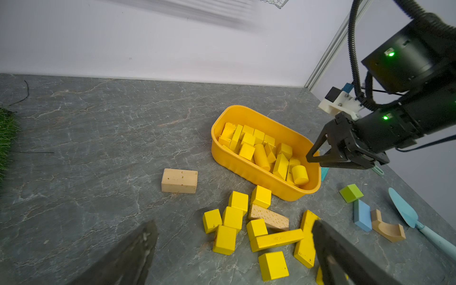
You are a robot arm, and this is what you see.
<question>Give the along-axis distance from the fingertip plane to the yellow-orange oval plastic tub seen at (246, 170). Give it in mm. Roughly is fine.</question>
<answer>198 millimeters</answer>
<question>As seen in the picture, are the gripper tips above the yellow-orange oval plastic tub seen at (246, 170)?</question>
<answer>no</answer>
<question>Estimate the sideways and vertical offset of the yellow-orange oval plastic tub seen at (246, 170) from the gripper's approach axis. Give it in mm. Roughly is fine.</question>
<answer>34 millimeters right, then 107 millimeters down</answer>
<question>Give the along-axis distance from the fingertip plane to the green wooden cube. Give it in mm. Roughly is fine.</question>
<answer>221 millimeters</answer>
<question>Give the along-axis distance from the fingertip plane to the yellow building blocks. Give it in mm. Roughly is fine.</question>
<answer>69 millimeters</answer>
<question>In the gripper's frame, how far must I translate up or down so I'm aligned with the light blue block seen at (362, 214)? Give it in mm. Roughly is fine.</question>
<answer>211 millimeters down</answer>
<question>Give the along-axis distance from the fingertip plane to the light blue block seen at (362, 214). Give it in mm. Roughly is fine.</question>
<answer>185 millimeters</answer>
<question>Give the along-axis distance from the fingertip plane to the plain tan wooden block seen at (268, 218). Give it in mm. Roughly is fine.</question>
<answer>139 millimeters</answer>
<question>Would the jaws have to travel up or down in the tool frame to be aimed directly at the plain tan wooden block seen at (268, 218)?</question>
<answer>down</answer>
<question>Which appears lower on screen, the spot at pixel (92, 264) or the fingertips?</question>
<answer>the spot at pixel (92, 264)</answer>
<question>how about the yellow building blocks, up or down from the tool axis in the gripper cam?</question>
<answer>down</answer>
